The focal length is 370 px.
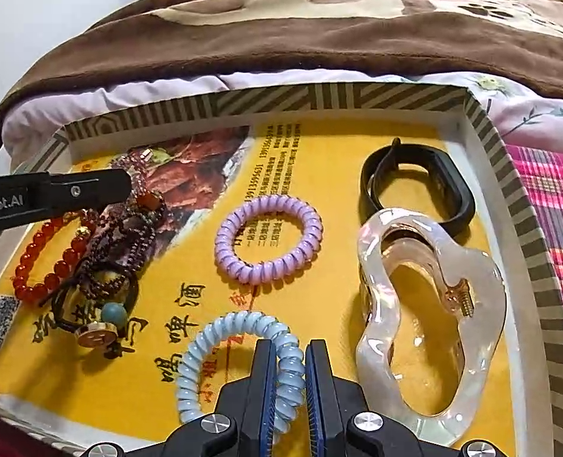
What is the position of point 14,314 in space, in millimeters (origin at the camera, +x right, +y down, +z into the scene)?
(-165, 49, 177)

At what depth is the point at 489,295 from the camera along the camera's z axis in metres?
0.10

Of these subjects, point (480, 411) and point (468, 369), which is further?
point (480, 411)

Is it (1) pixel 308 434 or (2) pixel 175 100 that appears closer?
(1) pixel 308 434

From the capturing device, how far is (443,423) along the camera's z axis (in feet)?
0.27

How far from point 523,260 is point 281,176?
0.14 m

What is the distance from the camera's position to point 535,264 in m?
0.12

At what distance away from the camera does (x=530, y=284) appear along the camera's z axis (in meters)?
0.12

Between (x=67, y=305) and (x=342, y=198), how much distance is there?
0.16 meters

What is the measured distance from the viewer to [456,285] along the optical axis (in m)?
0.11

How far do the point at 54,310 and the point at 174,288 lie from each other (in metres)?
0.07

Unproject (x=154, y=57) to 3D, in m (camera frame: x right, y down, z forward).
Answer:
(-0.214, -0.292, 0.545)

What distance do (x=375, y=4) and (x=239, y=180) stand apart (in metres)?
0.68

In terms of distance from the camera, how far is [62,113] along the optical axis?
20.06 inches

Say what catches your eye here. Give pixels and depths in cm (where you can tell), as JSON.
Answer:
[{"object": "red bracelet", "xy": [50, 260]}, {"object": "tray", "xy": [494, 143], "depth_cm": 16.9}, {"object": "blue coil tie", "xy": [201, 343]}]

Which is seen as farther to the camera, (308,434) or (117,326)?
(117,326)

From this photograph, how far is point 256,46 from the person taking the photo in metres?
0.51

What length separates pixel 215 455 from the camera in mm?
66
